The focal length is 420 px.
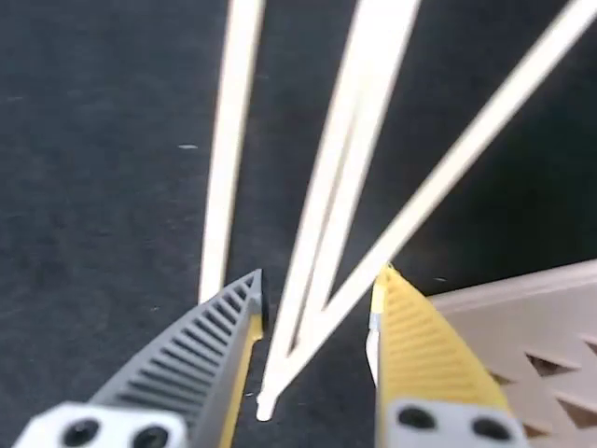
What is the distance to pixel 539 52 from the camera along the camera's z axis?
0.365ft

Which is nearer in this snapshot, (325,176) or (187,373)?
(187,373)

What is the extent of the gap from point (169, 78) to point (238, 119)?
2.1 centimetres

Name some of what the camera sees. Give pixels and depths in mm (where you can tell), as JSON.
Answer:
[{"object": "beige basket", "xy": [532, 308]}, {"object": "black tablecloth", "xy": [92, 140], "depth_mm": 122}]

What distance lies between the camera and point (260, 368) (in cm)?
15.6

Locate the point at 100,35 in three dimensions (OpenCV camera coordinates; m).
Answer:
(-0.049, -0.047, 0.110)

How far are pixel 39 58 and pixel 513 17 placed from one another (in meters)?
0.12

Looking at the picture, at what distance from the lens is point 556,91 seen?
4.54 inches

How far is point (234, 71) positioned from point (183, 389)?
0.08m

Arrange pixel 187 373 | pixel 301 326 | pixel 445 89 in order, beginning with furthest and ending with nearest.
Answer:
1. pixel 301 326
2. pixel 445 89
3. pixel 187 373

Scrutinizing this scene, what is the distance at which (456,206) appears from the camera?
129 millimetres

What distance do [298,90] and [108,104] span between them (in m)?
0.05

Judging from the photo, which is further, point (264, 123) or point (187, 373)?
point (264, 123)

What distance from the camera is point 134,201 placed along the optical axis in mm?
129

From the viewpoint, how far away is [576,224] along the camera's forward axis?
13.2 centimetres

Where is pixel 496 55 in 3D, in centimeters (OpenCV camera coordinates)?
(5.5, -4.3, 11.2)

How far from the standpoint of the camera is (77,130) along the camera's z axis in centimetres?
12.0

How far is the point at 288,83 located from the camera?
4.52 inches
